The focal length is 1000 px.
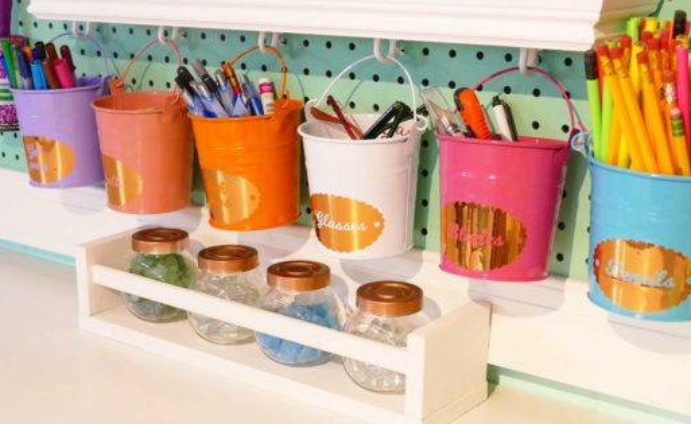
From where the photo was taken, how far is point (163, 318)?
125 cm

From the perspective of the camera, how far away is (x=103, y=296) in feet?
4.21

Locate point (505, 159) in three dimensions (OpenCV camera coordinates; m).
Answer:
(0.15, -0.05, 0.95)

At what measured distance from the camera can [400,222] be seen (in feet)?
3.50

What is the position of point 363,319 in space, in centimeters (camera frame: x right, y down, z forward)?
(2, 12, 108)

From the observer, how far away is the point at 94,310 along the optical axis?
1.27 metres

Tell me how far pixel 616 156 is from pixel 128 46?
755 mm

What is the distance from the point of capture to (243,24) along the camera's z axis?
1.07 meters

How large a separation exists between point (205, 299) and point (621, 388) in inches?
18.1

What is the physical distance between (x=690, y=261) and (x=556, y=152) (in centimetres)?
17

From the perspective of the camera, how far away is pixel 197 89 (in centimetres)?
114

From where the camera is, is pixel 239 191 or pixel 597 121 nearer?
pixel 597 121

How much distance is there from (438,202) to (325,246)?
15 cm

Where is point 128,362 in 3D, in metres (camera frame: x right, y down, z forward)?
(-0.26, 0.18, 1.18)

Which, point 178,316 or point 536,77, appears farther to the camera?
point 178,316

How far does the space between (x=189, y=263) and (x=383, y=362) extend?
1.23ft

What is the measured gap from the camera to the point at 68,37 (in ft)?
4.76

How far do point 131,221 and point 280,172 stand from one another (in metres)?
0.38

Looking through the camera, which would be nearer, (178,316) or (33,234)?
(178,316)

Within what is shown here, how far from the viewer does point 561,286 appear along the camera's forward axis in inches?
41.5

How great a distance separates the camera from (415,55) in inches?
44.0

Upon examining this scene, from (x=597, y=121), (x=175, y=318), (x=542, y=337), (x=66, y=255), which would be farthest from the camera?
(x=66, y=255)

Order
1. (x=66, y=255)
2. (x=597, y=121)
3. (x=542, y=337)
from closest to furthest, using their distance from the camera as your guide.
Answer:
(x=597, y=121)
(x=542, y=337)
(x=66, y=255)
